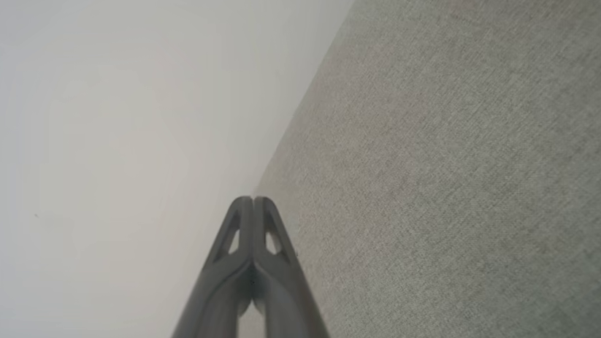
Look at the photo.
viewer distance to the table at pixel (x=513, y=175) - 6 inches
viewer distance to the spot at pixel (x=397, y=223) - 8 inches
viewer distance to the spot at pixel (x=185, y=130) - 23 inches
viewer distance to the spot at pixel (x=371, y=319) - 8 inches
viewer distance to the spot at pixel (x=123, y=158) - 23 inches
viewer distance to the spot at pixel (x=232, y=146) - 25 inches
